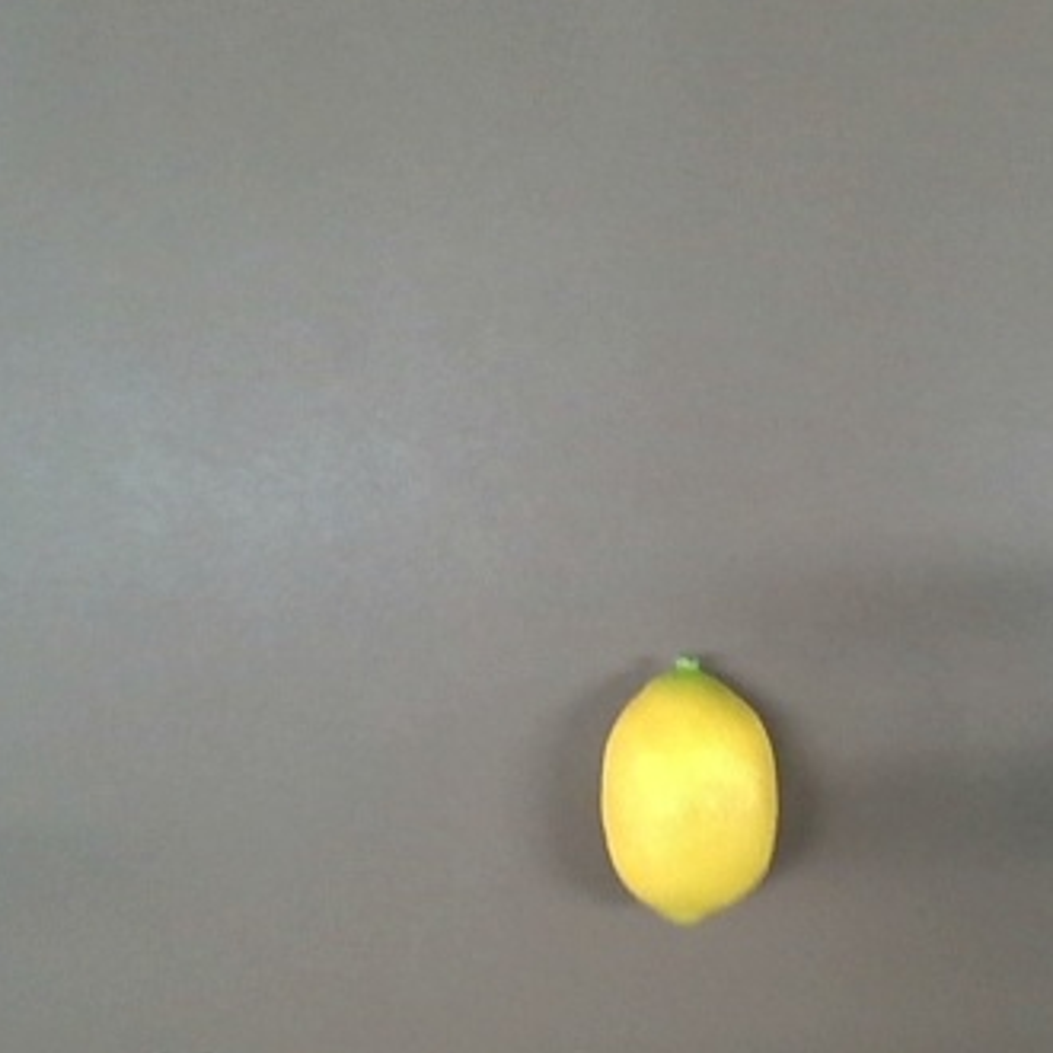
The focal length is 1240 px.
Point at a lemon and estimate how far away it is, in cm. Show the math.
Pixel: (690, 776)
Edges: (690, 658), (690, 923)
Apparent span = 923 - 658 = 265 px
True span ≈ 9.5 cm
Distance = focal length × true span / apparent span = 1240 × 9.5 / 265 = 44.5 cm
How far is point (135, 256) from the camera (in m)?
0.45
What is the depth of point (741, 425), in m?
0.46
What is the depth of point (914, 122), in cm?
45.4
